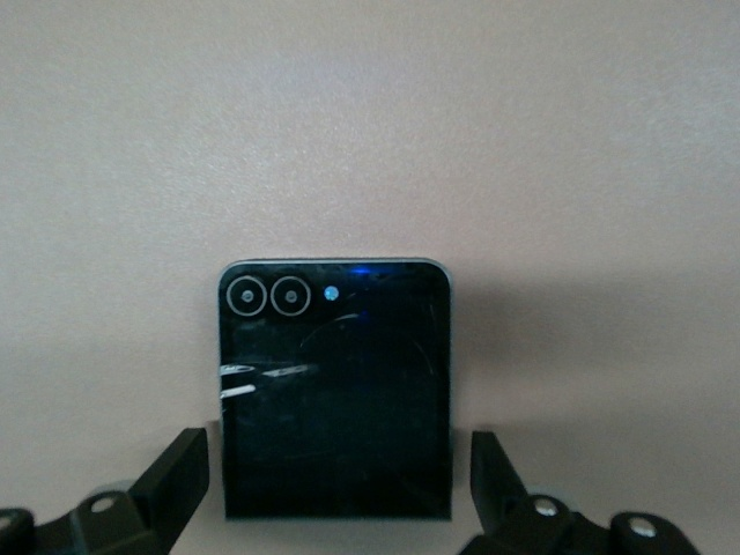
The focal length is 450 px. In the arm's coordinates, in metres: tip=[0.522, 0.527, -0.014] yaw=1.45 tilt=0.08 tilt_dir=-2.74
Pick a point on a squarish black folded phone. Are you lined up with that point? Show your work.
Squarish black folded phone: at (333, 389)
Going straight down, the gripper lands at: (343, 442)
Error right in the picture ≈ 0.000 m
Error up in the picture ≈ 0.027 m
Picture right, in the arm's axes = (cos(yaw), sin(yaw)) = (cos(1.45), sin(1.45)) = (0.121, 0.993)
Picture up, in the arm's axes = (-sin(yaw), cos(yaw)) = (-0.993, 0.121)
Move = error right · picture right + error up · picture up = 0.000 · (0.121, 0.993) + 0.027 · (-0.993, 0.121) = (-0.027, 0.003) m
Goal = tip + move = (0.522, 0.527) + (-0.027, 0.003) = (0.495, 0.530) m
Distance to move = √((-0.027)² + 0.003²) = 0.027 m
Lined up (within 0.02 m)? 0.027 ≥ 0.02, so no
